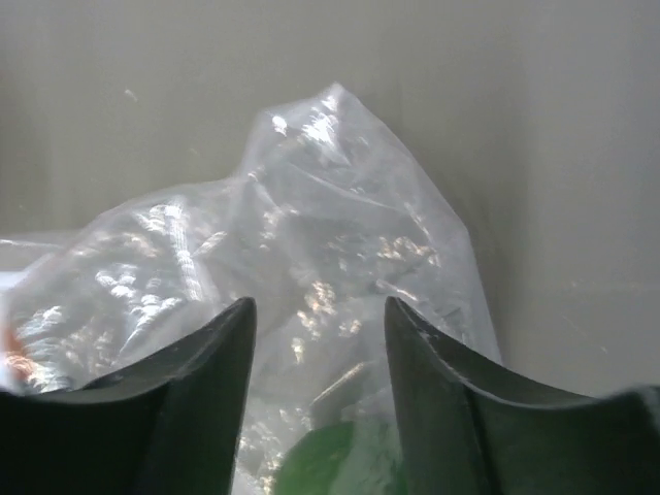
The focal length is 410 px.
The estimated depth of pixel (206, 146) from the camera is 25 cm.
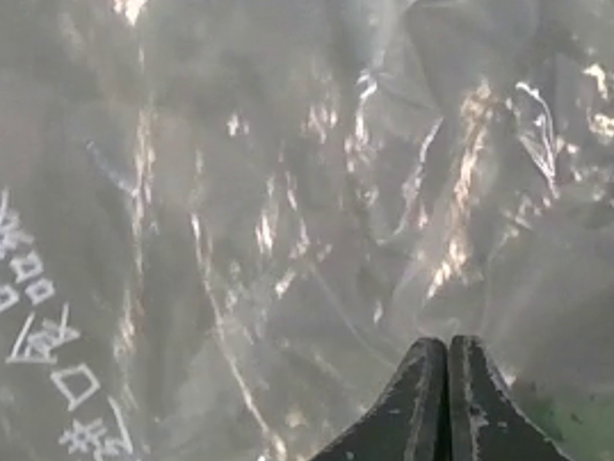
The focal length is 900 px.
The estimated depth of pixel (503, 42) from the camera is 17 cm.
